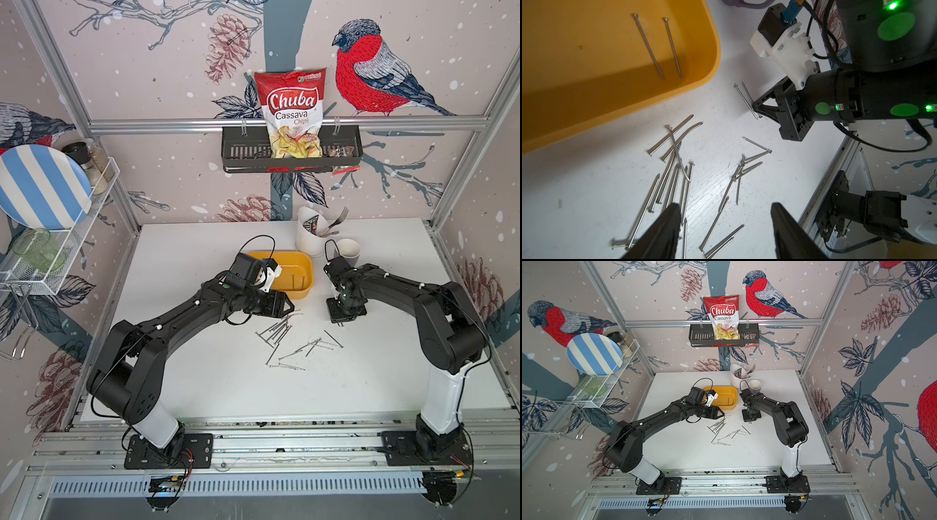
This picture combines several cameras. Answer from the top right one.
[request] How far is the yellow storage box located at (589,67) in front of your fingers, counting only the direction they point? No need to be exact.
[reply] approximately 4 in
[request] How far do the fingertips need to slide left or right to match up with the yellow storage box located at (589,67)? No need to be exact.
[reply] left by 6 in
